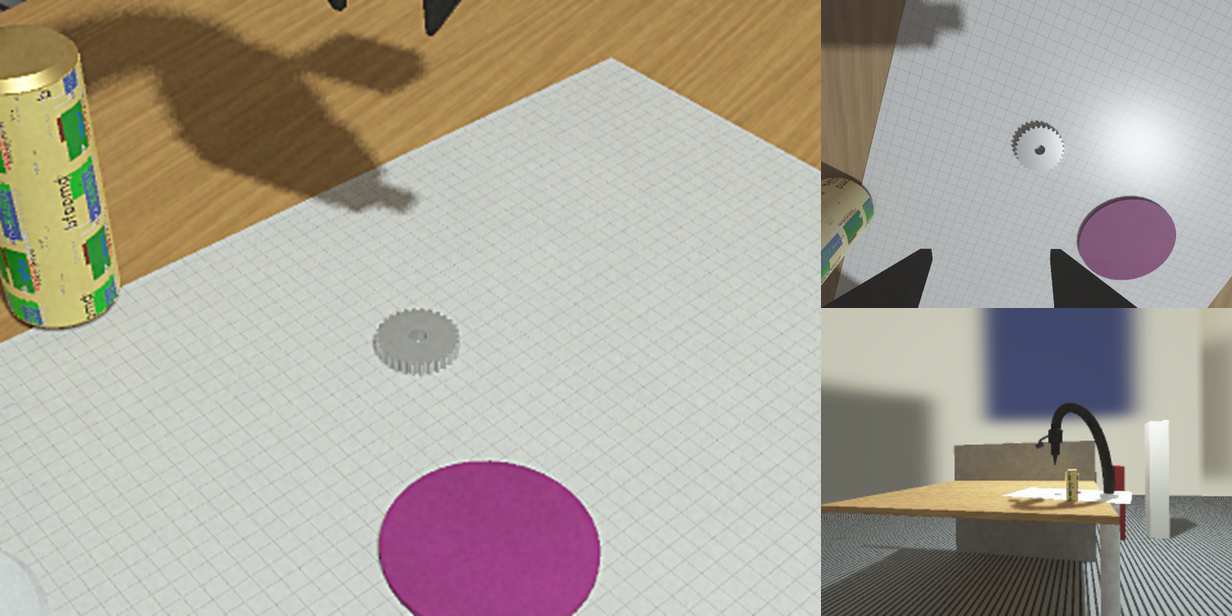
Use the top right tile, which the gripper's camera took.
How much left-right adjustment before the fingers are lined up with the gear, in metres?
0.020 m to the right
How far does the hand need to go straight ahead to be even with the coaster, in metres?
0.146 m
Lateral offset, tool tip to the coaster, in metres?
0.103 m to the right
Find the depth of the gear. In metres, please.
0.246 m
